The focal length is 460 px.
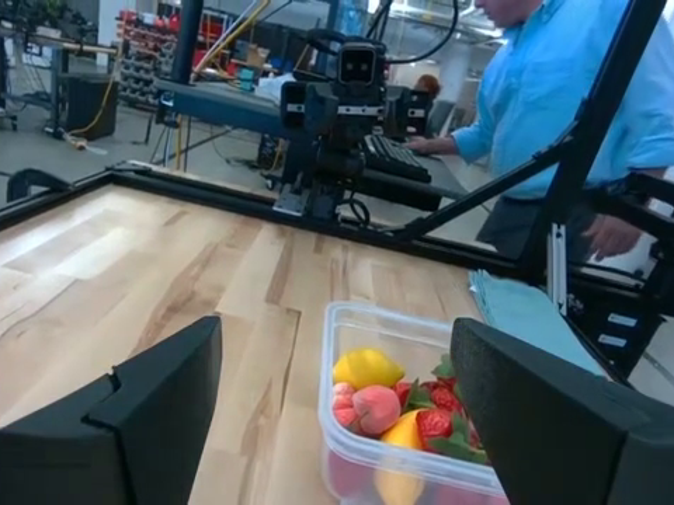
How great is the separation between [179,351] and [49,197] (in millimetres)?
528

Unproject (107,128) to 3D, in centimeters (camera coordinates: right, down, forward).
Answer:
(-200.8, -108.8, 380.4)

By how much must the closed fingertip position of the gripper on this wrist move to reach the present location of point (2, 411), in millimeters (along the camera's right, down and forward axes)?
(-193, 71, 132)

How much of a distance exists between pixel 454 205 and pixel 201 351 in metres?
0.70

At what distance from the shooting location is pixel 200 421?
0.284ft

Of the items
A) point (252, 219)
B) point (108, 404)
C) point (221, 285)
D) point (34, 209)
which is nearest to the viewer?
point (108, 404)

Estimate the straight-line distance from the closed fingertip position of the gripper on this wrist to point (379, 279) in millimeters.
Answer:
404

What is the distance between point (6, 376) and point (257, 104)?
0.85 meters

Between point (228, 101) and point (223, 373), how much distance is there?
80.7 centimetres

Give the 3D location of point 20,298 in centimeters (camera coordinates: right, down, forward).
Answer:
(-25.1, 3.6, 33.7)

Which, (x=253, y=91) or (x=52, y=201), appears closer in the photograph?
(x=52, y=201)

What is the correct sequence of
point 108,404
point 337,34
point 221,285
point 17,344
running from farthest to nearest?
point 337,34, point 221,285, point 17,344, point 108,404

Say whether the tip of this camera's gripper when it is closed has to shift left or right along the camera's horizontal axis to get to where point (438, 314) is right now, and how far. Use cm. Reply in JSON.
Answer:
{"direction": "right", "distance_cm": 10.4}

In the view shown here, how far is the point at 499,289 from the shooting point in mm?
621

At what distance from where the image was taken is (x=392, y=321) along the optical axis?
40.9 centimetres

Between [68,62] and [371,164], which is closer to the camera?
[371,164]

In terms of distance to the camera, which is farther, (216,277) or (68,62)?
(68,62)

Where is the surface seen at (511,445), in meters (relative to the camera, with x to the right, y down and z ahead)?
(0.032, 0.035, 0.085)

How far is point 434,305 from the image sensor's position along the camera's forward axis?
19.57 inches

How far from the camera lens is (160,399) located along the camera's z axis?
6.7 cm

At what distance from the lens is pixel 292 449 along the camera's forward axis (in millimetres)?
279

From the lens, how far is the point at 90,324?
13.05 inches

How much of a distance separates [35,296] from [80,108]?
3961 millimetres

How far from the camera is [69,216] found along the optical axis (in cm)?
47.0

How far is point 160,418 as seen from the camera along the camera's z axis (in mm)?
68

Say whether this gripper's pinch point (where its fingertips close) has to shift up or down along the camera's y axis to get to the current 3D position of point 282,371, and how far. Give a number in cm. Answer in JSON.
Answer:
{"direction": "down", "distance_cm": 6.9}

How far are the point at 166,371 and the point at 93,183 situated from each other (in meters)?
0.60
